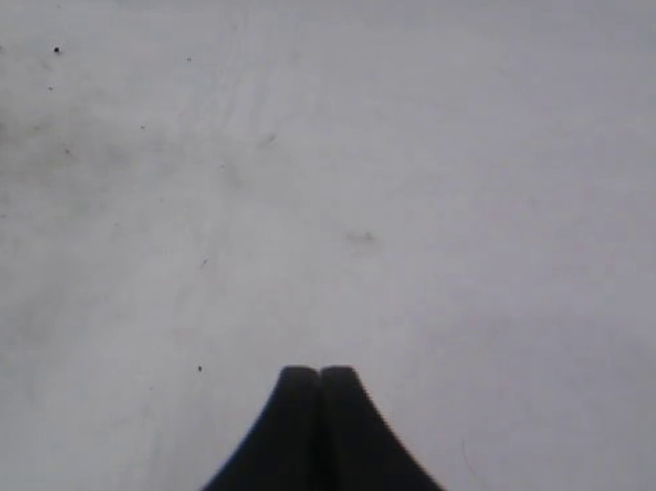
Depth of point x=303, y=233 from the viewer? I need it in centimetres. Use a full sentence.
From the lens, point x=303, y=233 is about 27.8 centimetres away.
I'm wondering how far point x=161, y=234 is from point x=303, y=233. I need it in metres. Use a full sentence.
Point x=303, y=233 and point x=161, y=234 are 0.060 metres apart.
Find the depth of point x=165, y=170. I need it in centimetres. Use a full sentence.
Looking through the camera, point x=165, y=170 is about 29.7 centimetres away.
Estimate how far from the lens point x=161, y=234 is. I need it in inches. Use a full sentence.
The distance between the lens and point x=161, y=234 is 10.7 inches.
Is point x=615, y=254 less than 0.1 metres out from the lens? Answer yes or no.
no
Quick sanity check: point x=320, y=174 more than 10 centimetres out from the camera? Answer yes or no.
yes
